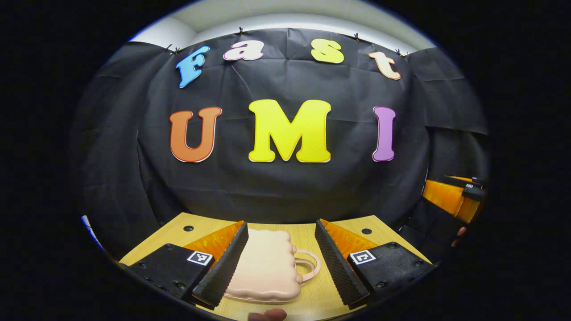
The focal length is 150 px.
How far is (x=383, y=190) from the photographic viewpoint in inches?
23.11

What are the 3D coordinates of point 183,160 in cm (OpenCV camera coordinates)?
(-43.7, -0.6, 49.5)

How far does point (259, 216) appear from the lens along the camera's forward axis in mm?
550

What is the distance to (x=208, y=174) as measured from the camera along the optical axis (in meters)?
0.510

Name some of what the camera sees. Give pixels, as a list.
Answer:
- pink suitcase (267, 267)
- wooden table (312, 301)

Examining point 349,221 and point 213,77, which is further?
point 349,221

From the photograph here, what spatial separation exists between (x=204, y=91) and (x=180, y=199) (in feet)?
1.866

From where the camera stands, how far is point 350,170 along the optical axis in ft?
1.803

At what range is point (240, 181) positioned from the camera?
52.1 centimetres

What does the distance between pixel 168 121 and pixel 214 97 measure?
27.0cm

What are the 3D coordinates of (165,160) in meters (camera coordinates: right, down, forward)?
(-0.552, -0.009, 0.481)

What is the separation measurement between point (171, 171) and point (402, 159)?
3.793ft

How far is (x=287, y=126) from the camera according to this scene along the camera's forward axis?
0.510 m

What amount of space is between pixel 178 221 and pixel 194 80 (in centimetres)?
76.3

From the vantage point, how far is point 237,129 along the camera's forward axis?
0.504m

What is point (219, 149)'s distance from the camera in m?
0.506
